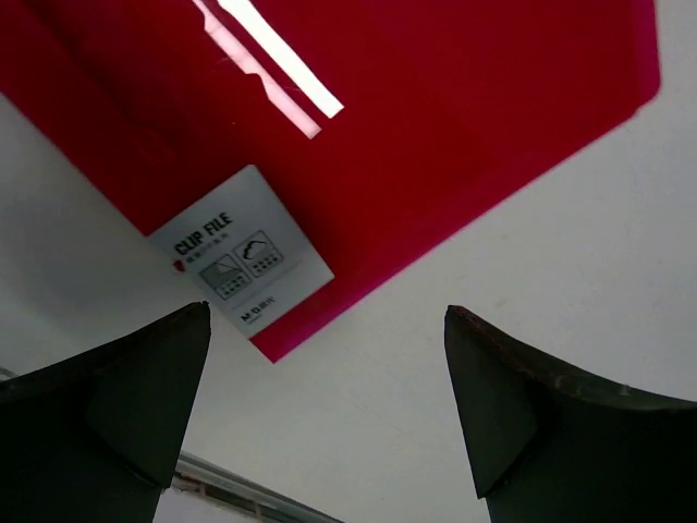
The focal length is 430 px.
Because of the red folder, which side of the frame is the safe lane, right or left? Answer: left
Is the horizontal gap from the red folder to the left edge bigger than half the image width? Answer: yes
